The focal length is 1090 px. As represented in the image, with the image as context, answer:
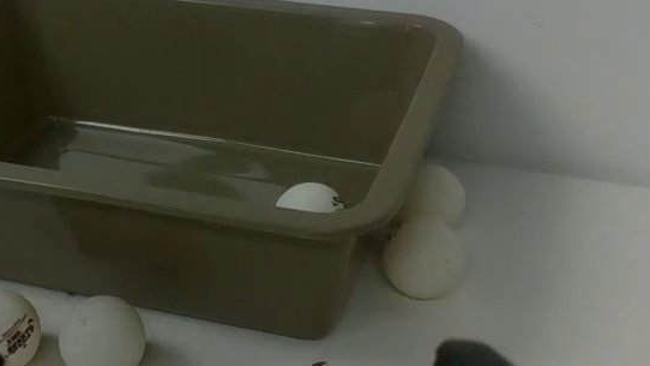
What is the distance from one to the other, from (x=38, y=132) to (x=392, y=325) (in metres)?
0.29

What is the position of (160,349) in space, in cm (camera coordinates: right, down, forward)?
(-8.1, 8.3, 53.6)

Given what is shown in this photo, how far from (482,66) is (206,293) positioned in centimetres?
23.4

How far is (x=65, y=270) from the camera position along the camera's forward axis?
0.55 metres

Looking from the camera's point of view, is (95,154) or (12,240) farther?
(95,154)

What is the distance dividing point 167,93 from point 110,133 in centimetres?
5.3

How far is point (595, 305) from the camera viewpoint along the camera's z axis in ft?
1.87

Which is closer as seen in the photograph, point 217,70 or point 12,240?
point 12,240

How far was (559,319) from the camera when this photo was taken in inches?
21.96

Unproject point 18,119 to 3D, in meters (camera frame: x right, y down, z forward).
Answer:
(-0.201, -0.042, 0.697)

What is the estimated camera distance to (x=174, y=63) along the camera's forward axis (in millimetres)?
676

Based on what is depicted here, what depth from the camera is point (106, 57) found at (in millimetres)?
687

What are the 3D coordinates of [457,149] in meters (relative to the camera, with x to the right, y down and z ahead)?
(0.082, -0.021, 0.696)

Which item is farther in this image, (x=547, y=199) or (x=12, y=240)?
(x=547, y=199)

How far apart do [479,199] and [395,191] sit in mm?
176

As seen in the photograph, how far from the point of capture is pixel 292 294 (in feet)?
1.68

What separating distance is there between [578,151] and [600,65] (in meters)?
0.06

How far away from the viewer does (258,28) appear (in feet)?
2.13

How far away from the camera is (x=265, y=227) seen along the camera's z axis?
468 mm

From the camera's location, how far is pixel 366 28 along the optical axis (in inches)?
24.86

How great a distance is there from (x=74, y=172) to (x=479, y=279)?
258mm
